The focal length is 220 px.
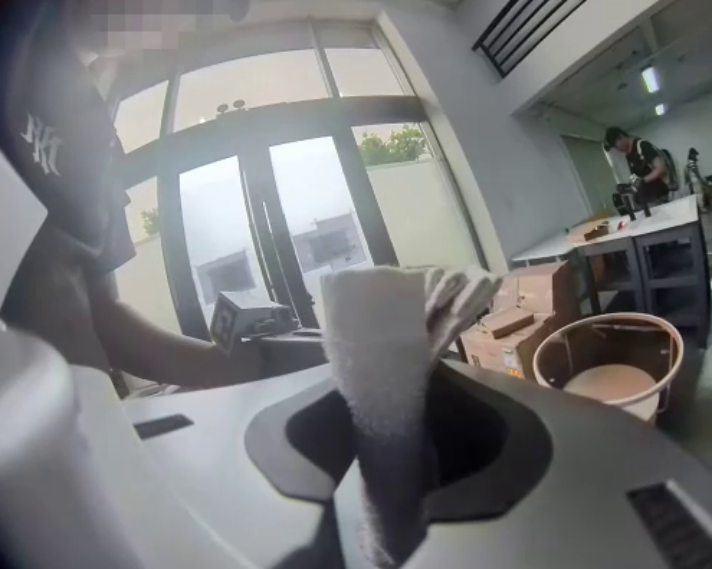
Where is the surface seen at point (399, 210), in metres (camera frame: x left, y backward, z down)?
(-0.387, -1.896, -0.682)

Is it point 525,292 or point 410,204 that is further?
point 410,204

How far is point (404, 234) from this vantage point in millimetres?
1891

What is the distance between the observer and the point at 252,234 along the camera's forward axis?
1654 millimetres

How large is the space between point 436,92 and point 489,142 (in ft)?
2.61

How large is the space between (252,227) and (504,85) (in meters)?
3.36

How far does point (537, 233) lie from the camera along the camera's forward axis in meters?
1.75

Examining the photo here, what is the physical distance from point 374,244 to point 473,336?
1.04m

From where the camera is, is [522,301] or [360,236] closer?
[522,301]

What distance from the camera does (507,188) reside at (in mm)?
1712

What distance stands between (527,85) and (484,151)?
47.89 inches

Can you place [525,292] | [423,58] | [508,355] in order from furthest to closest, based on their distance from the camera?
[423,58] → [525,292] → [508,355]

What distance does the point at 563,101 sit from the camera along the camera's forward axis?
67.65 inches

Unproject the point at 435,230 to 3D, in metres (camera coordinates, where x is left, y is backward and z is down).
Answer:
(-0.753, -1.941, -0.513)

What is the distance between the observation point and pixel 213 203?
163.2cm

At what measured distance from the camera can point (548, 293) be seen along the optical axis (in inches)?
37.95

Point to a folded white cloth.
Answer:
(384, 382)

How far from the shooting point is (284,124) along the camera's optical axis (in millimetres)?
1680

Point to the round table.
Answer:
[612, 371]
